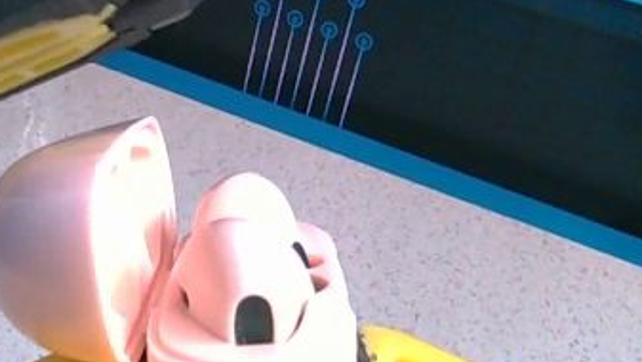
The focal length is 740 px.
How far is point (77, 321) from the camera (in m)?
0.069
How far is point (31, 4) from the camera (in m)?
0.086
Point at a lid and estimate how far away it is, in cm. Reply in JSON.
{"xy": [80, 216], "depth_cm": 6.8}
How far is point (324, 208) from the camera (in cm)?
61.7
